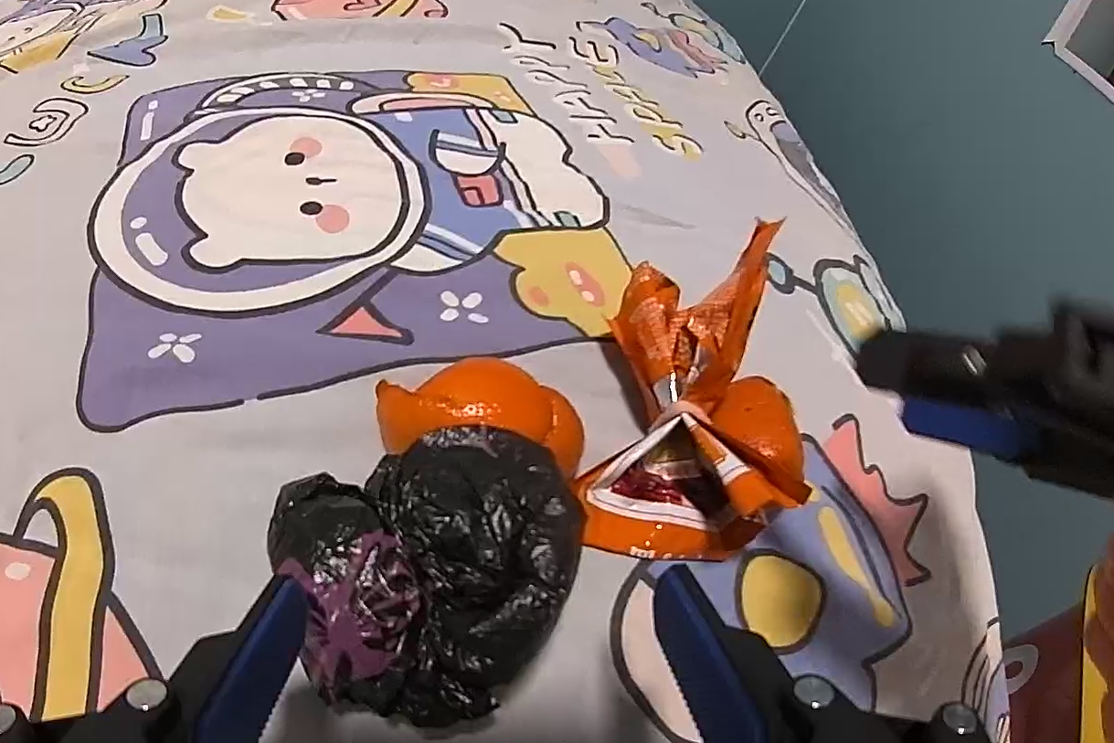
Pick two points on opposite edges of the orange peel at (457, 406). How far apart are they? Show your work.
Actual size ≈ 6.6 cm
Edges: (376, 397), (581, 422)
Apparent size = √((581 - 376)² + (422 - 397)²) = 207 px
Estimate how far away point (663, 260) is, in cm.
27.4
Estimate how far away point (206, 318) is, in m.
0.194
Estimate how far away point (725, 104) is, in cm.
43.9
